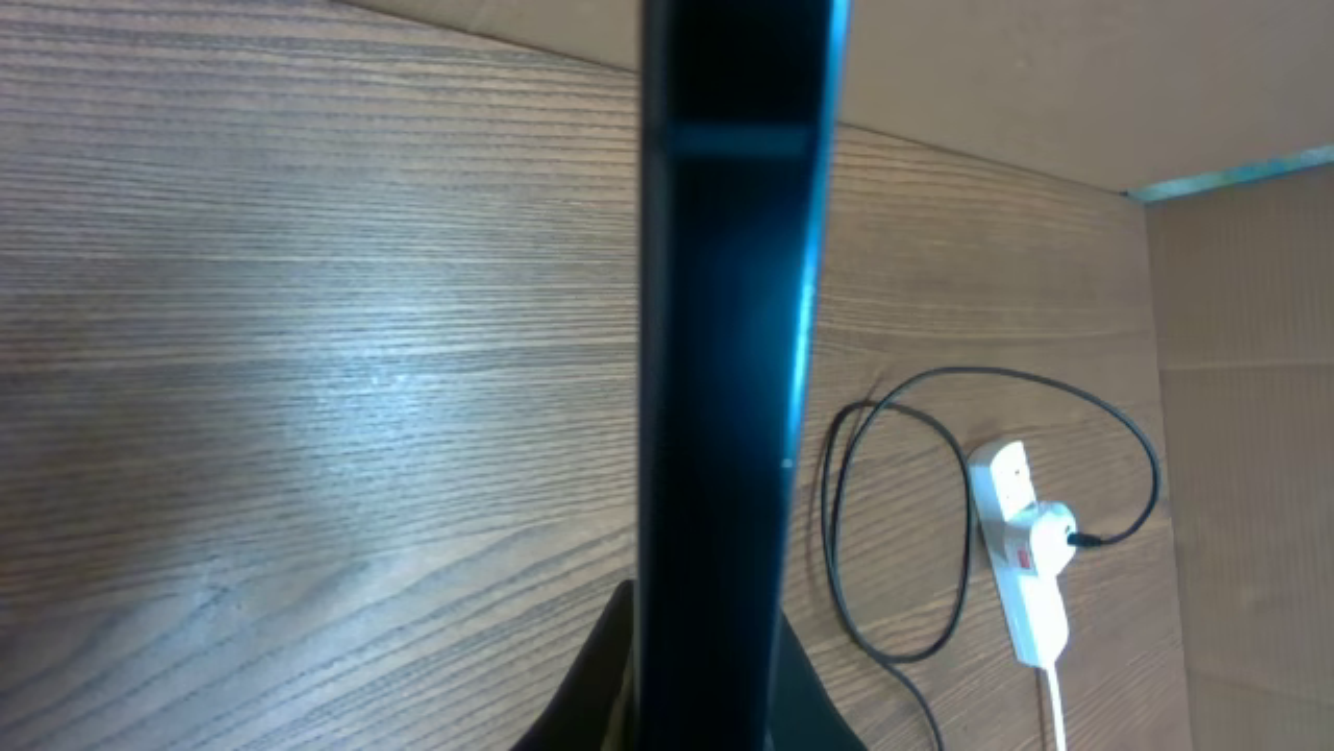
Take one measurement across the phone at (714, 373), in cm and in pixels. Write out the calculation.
Actual size ≈ 1.2 cm
Edge pixels: (640, 372), (804, 376)
Size in the image = √((804 − 640)² + (376 − 372)²) = 164 px
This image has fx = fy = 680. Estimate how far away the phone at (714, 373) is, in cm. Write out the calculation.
Distance from the camera = focal length × actual size / size in the image = 680 × 1.2 / 164 = 5.0 cm
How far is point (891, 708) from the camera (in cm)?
50.7
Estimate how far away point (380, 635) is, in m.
0.303
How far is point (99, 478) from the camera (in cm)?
24.9
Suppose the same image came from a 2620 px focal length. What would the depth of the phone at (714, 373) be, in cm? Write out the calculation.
Distance from the camera = focal length × actual size / size in the image = 2620 × 1.2 / 164 = 19.2 cm
